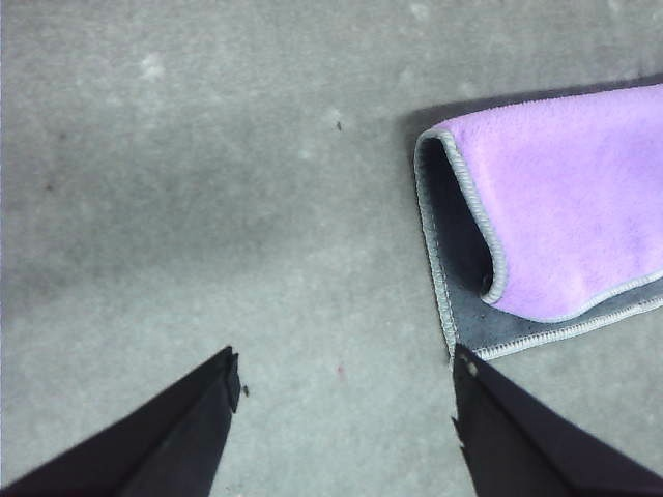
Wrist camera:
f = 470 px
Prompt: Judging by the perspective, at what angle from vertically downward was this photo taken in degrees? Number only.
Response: 19

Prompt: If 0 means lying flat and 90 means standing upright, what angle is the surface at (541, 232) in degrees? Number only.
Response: 21

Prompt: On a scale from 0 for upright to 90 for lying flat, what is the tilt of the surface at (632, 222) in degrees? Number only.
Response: 84

